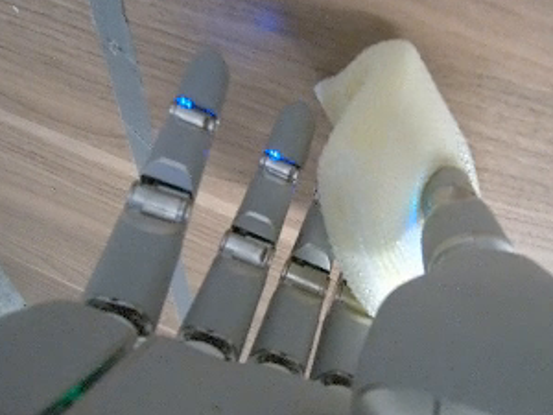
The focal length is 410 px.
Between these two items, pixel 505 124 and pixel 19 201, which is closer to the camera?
pixel 505 124

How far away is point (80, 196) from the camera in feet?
0.995

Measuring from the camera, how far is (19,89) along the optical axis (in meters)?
0.263

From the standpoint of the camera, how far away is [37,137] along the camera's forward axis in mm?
285

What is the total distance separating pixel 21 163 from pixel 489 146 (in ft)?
0.974

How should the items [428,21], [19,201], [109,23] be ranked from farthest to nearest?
1. [19,201]
2. [109,23]
3. [428,21]

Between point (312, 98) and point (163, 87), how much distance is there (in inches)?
3.01

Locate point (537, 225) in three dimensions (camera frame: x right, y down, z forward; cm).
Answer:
(10.8, 0.7, 15.2)

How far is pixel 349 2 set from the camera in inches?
5.71

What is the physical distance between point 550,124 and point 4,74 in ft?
0.900

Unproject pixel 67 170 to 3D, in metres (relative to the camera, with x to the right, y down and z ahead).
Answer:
(-0.128, -0.019, 0.291)

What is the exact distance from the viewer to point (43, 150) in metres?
0.291

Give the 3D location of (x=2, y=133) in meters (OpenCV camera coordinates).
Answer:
(-0.167, -0.040, 0.300)

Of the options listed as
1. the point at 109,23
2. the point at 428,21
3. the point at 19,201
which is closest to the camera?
the point at 428,21

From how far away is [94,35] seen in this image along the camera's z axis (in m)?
0.213

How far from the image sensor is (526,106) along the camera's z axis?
5.18 inches

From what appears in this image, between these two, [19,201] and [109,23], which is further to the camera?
[19,201]

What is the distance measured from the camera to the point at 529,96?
13.0 cm

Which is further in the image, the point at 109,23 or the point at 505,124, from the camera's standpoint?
the point at 109,23

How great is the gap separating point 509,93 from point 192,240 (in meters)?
0.202

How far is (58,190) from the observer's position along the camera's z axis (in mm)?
312

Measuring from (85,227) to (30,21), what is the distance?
139 millimetres
